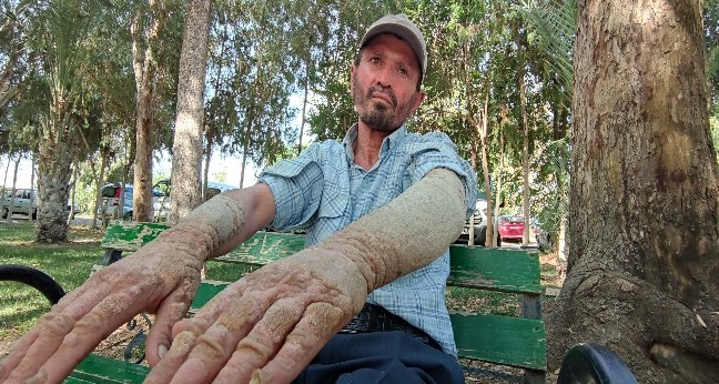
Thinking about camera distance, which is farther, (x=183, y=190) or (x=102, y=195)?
(x=102, y=195)

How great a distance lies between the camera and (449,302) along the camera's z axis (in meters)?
6.09

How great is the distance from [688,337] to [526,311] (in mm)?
713

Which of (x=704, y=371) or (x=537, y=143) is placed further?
(x=537, y=143)

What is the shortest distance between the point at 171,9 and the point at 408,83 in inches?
428

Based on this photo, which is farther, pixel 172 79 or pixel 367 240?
pixel 172 79

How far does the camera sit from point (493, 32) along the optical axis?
12050 millimetres

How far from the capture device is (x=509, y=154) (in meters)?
14.9

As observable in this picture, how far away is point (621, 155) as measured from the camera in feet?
7.97

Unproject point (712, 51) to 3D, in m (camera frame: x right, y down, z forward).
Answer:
(6.29, -2.50, 9.92)

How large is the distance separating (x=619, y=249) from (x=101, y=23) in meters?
11.2

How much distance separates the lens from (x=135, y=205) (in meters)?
10.0

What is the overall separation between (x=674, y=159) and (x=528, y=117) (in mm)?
11481

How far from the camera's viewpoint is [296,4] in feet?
40.9

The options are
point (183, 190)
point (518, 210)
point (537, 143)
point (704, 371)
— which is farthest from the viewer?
point (518, 210)

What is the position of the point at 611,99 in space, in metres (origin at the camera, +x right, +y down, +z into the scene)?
(1.13, -0.41, 2.49)

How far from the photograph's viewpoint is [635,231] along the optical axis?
7.74 feet

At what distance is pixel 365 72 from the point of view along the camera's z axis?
1.81 metres

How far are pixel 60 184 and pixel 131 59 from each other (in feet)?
11.2

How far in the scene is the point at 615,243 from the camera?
2398 mm

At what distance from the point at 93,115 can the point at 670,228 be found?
19.4 m

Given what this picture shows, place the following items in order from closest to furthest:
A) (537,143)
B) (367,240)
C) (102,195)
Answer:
(367,240) < (537,143) < (102,195)

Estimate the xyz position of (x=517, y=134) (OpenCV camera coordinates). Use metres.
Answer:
(3.93, -1.42, 13.82)
